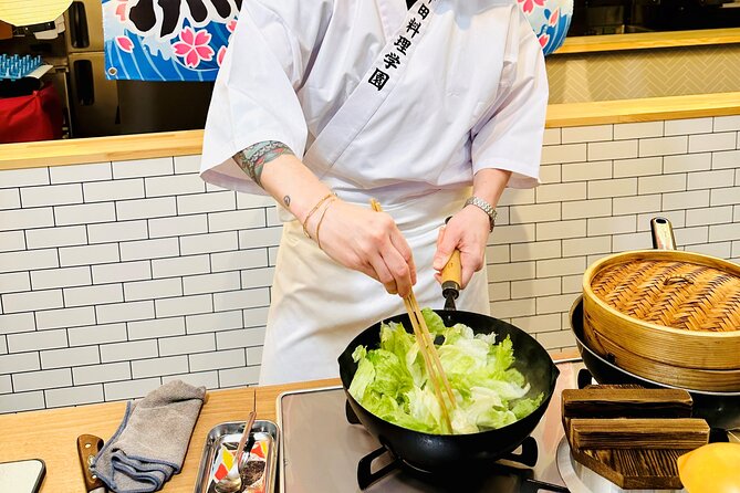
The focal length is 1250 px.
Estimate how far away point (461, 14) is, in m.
2.012
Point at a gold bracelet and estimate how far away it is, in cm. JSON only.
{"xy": [322, 220], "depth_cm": 171.1}
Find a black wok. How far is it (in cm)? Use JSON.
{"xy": [471, 442], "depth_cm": 147.2}
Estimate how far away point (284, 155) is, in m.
1.804
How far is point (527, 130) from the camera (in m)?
2.104
